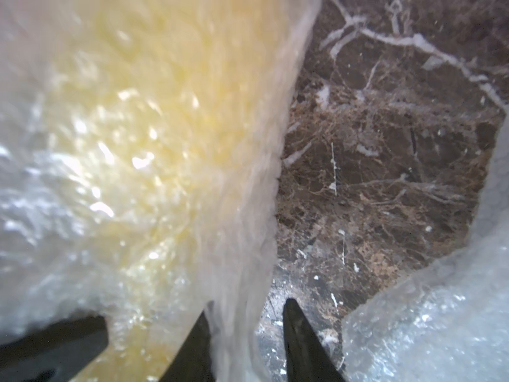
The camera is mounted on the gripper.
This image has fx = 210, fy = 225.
* **the bubble wrap sheet located at column 463, row 322 horizontal offset from tool tip:** right 148 millimeters
* **the bubble wrap sheet located at column 463, row 322 forward distance from tips along the gripper's pointing direction:** 34 millimeters
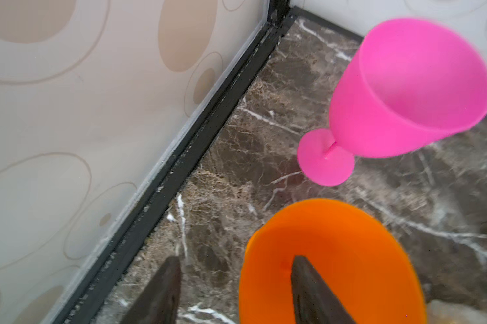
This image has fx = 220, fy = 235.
* **the pink goblet horizontal offset from tool tip:** right 145 millimeters
* **the pink goblet forward distance from tips along the gripper's pointing direction:** 115 millimeters
